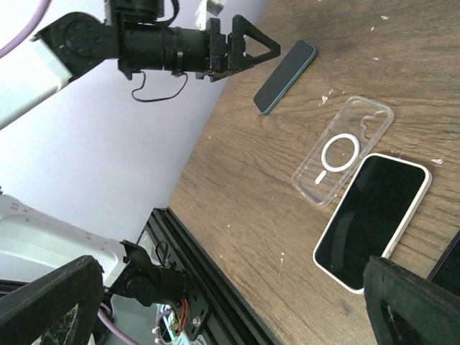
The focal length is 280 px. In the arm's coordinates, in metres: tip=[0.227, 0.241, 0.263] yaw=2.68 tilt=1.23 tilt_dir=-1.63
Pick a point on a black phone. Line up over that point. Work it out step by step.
Black phone: at (451, 269)
Spot straight below the gripper: (459, 331)
Gap right in the image ≈ 0.016 m (as if seen from straight overhead; perspective puts the point's pixel left of the landing spot)
Gap up in the image ≈ 0.044 m
Image right, in the arm's axes = (cos(yaw), sin(yaw)) = (cos(2.68), sin(2.68)) = (-0.895, 0.445)
Image up, in the arm's axes = (-sin(yaw), cos(yaw)) = (-0.445, -0.895)
Move = gap right × image right + gap up × image up = 0.016 × (-0.895, 0.445) + 0.044 × (-0.445, -0.895) = (-0.034, -0.032) m
Goal = tip + move = (0.227, 0.241) + (-0.034, -0.032) = (0.193, 0.209) m
Length of the move = √((-0.034)² + (-0.032)²) = 0.047 m
Lined up before moving (within 0.02 m)? 0.047 ≥ 0.02, so no
